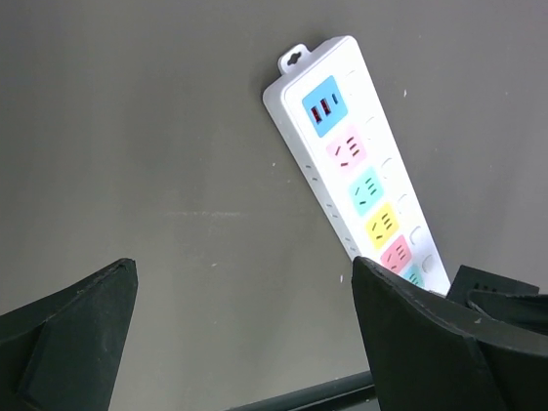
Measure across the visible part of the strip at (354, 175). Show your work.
Actual size ≈ 8.4 cm
Edge pixels: (313, 192), (401, 158)
Apparent size = √((401 − 313)² + (192 − 158)²) = 94 px
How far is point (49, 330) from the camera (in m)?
0.084
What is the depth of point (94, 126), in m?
0.238
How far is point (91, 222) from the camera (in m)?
0.251
